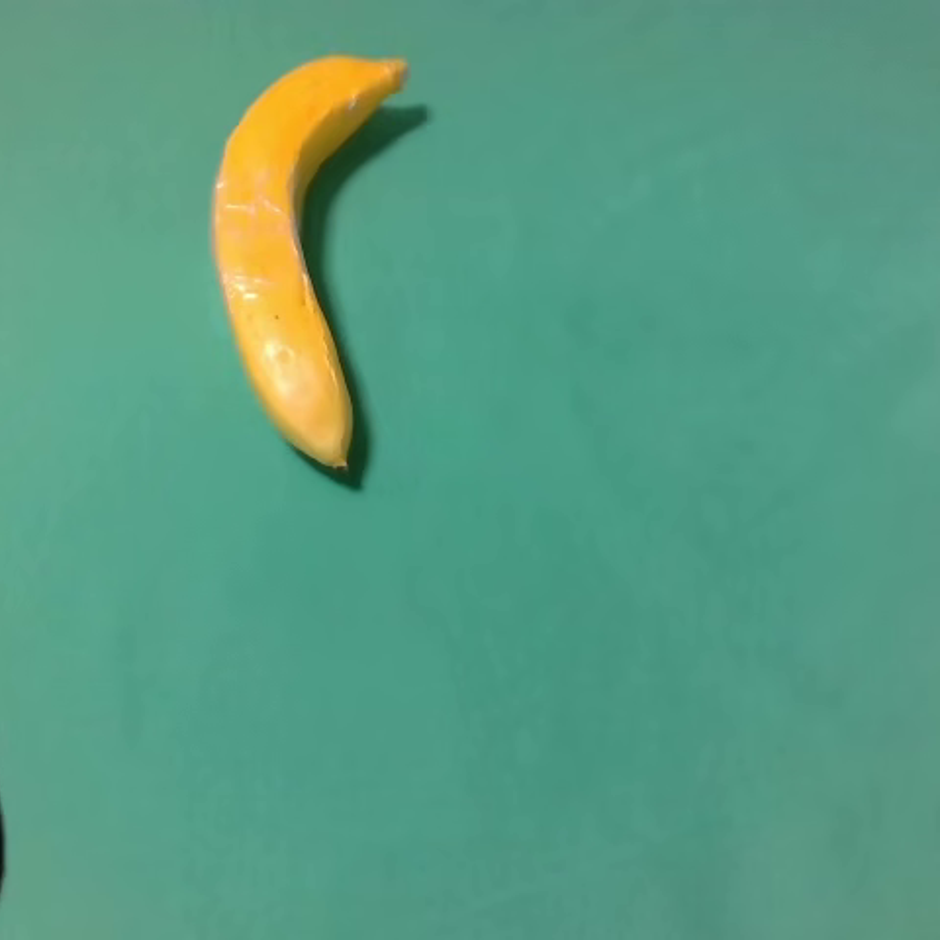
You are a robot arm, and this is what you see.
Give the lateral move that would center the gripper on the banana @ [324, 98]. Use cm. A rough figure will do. 4 cm left
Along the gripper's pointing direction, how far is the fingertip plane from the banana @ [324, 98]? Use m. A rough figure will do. 0.36 m
